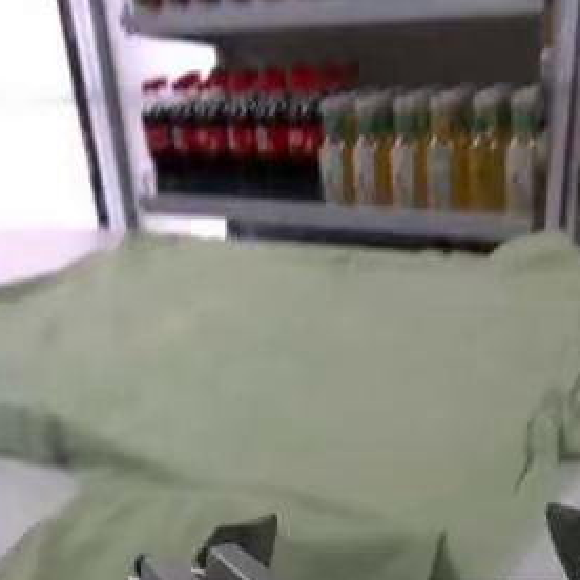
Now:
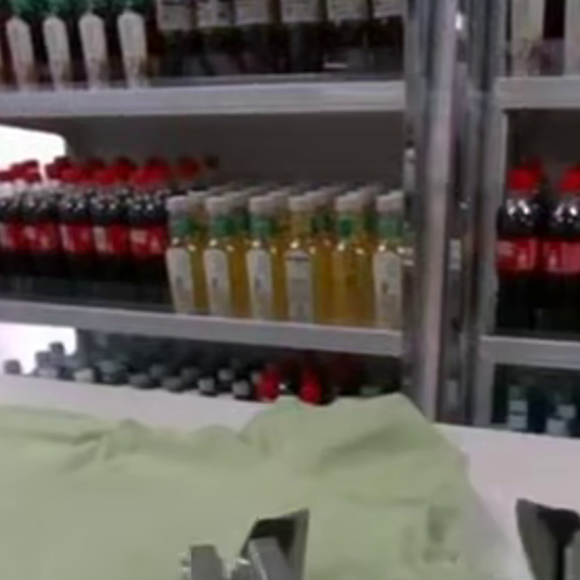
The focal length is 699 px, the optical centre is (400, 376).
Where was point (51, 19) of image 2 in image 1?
out of view
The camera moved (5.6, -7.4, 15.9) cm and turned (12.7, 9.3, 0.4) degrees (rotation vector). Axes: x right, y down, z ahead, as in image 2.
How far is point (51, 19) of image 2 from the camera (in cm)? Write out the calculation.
In image 1: out of view, so can't triangulate
Depth ≈ 112.2 cm
